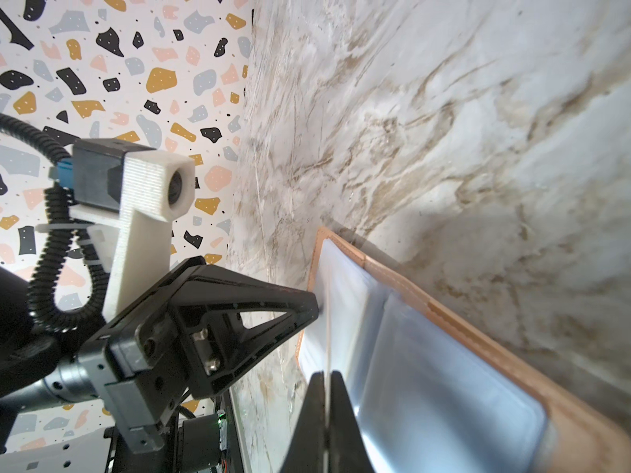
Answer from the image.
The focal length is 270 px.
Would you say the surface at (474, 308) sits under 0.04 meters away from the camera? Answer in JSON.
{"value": false}
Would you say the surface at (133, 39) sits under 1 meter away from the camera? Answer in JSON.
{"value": true}
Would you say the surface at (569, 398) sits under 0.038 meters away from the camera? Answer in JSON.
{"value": false}
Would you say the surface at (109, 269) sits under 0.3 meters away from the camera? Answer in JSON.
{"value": true}
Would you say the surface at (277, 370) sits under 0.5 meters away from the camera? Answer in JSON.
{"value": true}
